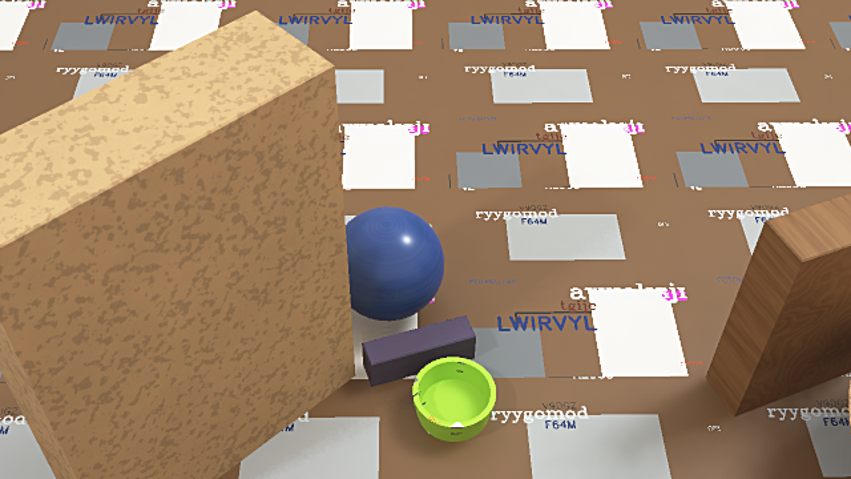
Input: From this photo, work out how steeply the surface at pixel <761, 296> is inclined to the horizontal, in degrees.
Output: 90 degrees
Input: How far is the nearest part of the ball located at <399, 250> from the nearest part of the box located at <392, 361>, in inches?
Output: 0.4 inches
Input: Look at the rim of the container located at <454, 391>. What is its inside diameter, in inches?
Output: 1.5 inches
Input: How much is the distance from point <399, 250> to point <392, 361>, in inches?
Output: 2.4 inches
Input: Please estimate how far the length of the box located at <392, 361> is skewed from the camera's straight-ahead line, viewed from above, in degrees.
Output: 70 degrees
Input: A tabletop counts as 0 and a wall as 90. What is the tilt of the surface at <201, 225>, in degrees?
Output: 90 degrees
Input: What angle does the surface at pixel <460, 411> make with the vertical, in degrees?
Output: 90 degrees
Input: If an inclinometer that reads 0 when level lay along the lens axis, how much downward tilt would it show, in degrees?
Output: 47 degrees
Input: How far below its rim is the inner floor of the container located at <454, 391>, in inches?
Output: 0.6 inches
